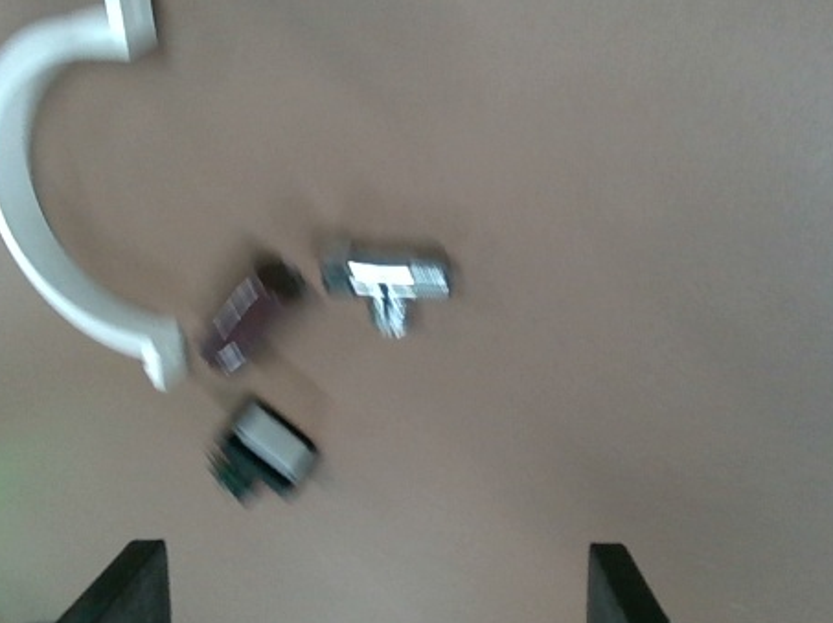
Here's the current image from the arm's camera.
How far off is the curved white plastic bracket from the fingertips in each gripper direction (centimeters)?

11.9 left, 16.9 up and 15.0 forward

